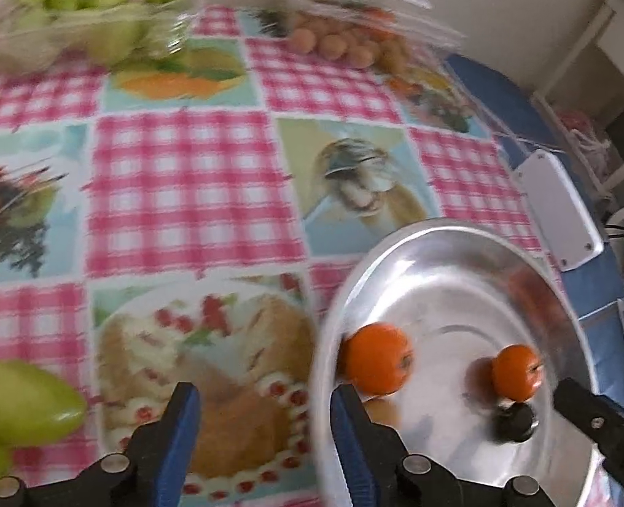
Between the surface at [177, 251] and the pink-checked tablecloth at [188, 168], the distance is 5.9 centimeters.
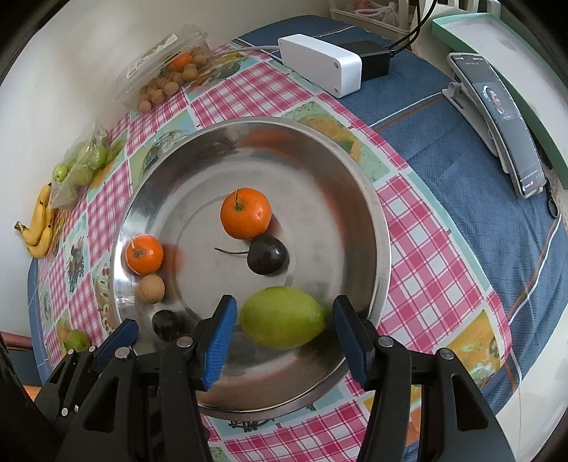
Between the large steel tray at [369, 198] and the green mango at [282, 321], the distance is 8.5 centimeters.
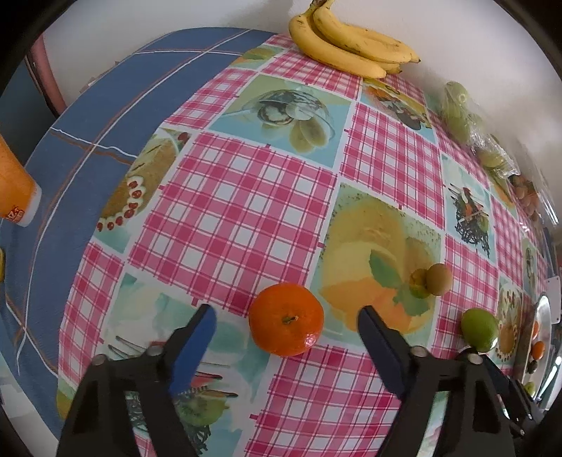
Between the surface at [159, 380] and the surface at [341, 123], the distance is 23.5 centimeters.
